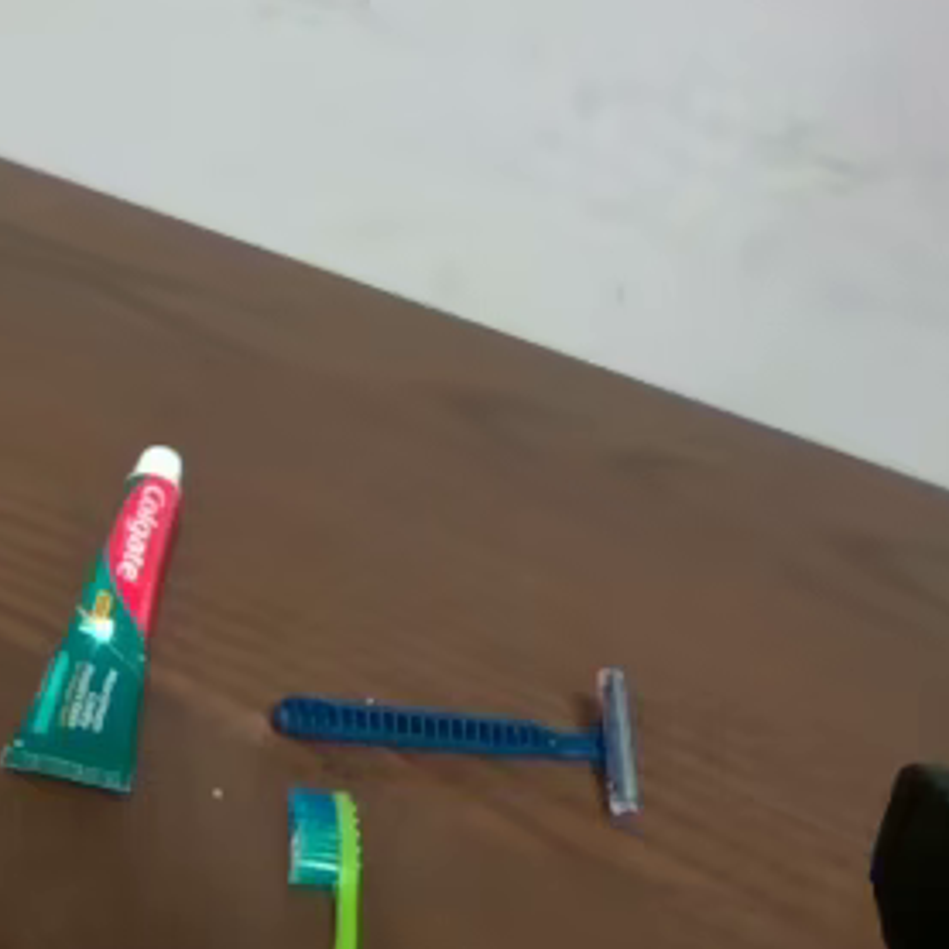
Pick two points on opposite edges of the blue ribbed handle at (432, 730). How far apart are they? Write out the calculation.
True size ≈ 10.5 cm
Edge pixels: (276, 715), (599, 747)
Apparent size = √((599 - 276)² + (747 - 715)²) = 325 px
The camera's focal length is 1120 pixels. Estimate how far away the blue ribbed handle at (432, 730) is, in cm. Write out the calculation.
Depth = focal length · true size / apparent size = 1120 · 10.5 / 325 = 36.2 cm
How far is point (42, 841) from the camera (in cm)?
28.0
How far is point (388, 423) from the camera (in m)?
0.507
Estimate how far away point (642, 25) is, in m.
0.533
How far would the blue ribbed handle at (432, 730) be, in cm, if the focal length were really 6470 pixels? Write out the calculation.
Depth = focal length · true size / apparent size = 6470 · 10.5 / 325 = 209.0 cm
